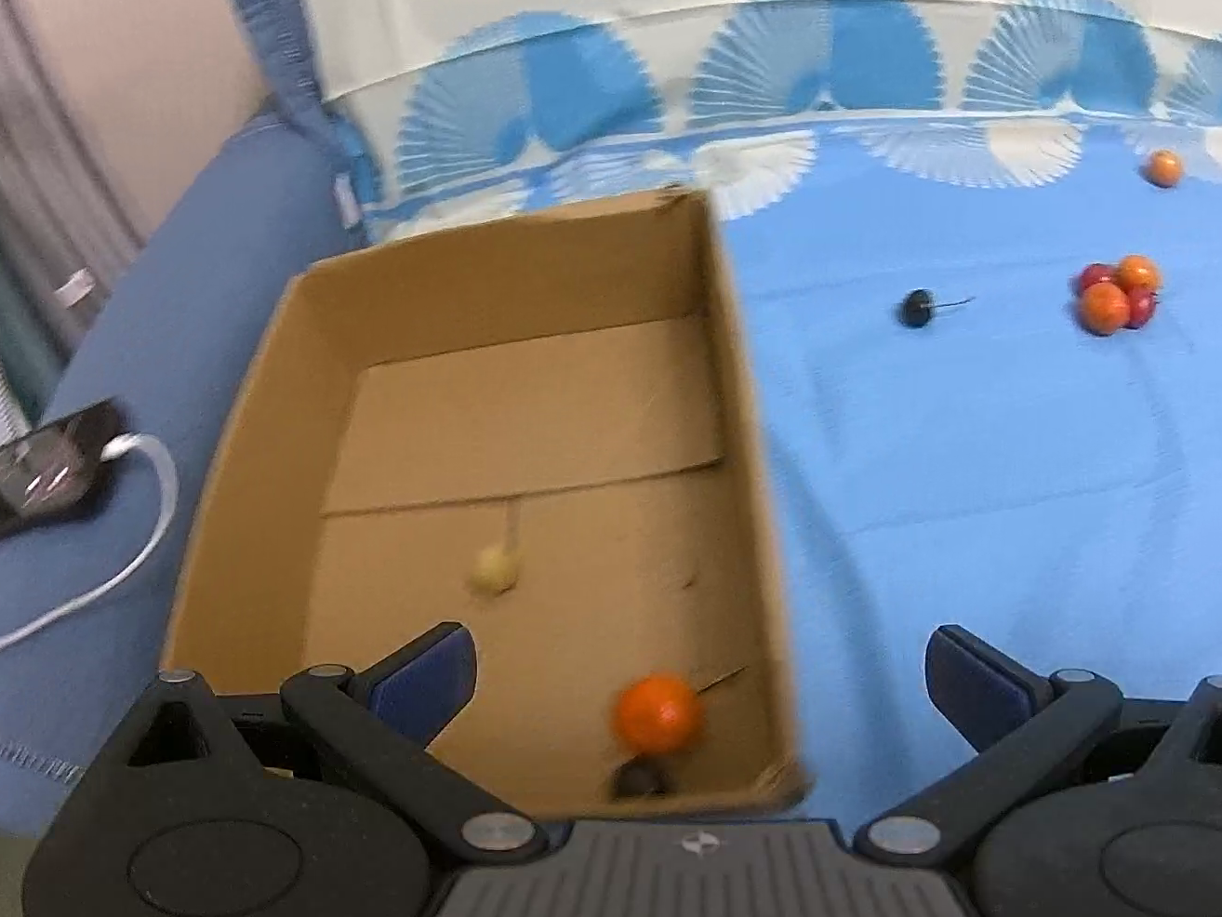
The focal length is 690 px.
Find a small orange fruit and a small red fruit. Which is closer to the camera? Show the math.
Small orange fruit: at (659, 712), depth ≈ 28.5 cm
Small red fruit: at (1140, 301), depth ≈ 45.4 cm
Compare the depths: 28.5 < 45.4
Answer: small orange fruit
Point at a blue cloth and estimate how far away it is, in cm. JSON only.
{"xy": [174, 338], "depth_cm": 36.2}
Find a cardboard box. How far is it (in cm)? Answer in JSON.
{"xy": [546, 381], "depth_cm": 45.6}
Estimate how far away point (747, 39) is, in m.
0.58
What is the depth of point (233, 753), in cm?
6.4
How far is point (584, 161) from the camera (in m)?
0.64
